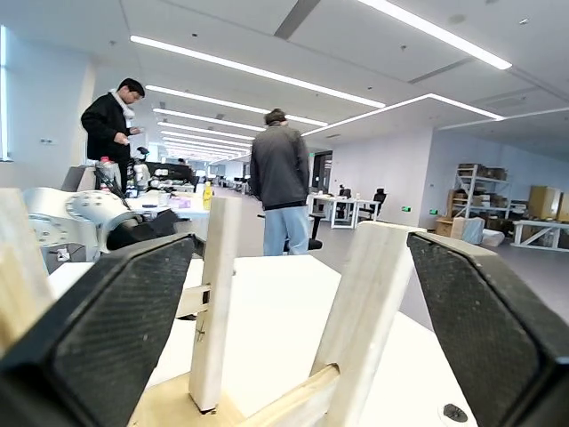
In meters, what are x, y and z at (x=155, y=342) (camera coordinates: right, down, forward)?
(-0.039, 0.032, 0.075)

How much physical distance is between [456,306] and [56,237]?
44.6 centimetres

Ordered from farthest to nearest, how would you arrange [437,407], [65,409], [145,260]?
1. [437,407]
2. [145,260]
3. [65,409]

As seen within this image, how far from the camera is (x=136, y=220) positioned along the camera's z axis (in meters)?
0.367

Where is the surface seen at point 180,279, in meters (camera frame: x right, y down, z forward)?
(-0.038, 0.018, 0.090)

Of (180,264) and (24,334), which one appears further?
(180,264)

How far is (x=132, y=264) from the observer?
65mm

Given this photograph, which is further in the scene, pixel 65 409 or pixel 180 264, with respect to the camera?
pixel 180 264

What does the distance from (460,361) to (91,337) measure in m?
0.084

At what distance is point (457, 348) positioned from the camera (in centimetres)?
7.1

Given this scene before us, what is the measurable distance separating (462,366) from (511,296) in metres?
0.024

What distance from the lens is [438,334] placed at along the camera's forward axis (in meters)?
0.080

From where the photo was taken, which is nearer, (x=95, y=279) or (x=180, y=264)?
(x=95, y=279)

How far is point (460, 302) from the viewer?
6.9 centimetres

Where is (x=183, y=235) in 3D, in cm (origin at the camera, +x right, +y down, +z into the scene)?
(-3.9, 0.3, 9.3)

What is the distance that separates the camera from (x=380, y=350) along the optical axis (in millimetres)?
214

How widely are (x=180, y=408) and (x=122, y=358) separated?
296 millimetres

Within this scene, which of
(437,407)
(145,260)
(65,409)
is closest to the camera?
(65,409)

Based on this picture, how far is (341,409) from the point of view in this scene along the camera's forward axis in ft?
0.744

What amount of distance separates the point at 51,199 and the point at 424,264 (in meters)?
0.445

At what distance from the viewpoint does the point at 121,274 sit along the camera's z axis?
61 mm

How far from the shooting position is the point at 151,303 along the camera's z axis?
0.240 feet
